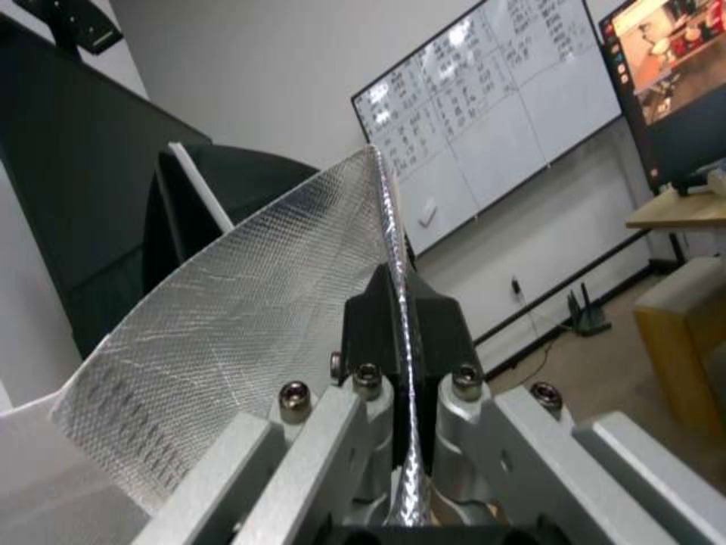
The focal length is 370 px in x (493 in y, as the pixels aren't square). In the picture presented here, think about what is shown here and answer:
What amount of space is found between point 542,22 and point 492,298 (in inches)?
54.51

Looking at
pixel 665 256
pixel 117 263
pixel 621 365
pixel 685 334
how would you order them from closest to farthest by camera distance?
pixel 117 263, pixel 685 334, pixel 621 365, pixel 665 256

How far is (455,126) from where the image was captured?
2.298 metres

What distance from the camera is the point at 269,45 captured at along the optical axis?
2560mm

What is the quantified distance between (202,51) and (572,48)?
2.459 meters

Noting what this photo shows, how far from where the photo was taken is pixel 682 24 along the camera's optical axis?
822mm

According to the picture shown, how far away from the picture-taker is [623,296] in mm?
2615

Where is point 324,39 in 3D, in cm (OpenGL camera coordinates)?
(-28.2, 122.4, -253.3)

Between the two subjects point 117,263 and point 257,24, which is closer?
point 117,263

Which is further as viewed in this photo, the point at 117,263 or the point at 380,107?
the point at 380,107

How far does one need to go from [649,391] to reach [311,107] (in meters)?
2.315

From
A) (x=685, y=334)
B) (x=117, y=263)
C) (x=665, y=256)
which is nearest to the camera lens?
(x=117, y=263)

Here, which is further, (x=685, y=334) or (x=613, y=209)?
(x=613, y=209)

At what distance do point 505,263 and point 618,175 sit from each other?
0.908m

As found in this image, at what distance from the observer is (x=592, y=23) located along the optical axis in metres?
2.209

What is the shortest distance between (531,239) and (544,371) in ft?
2.344

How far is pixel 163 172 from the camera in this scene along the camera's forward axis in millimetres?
1060

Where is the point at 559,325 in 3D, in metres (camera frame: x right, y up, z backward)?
(1.417, -0.276, -2.682)

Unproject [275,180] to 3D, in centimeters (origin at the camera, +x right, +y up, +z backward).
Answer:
(-30.1, 23.9, -123.4)

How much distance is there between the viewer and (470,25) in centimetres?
225.0

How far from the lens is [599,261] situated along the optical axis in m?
2.500

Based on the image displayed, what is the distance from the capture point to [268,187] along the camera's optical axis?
1.212 metres

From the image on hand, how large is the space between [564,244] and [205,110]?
8.833ft
